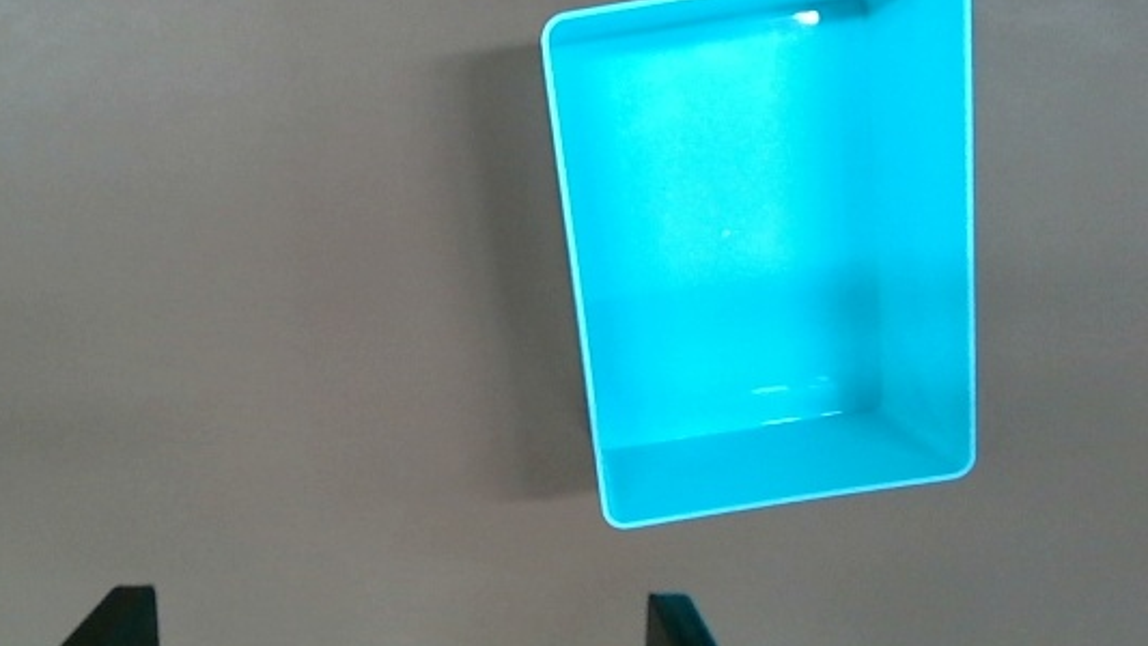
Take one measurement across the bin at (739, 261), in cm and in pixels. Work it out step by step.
True span ≈ 25.0 cm
Opposite edges: (571, 268), (975, 215)
Span in the image = √((975 − 571)² + (268 − 215)²) = 407 px
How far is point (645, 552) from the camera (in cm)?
65.2
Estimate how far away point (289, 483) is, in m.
0.638
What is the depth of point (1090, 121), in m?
0.580
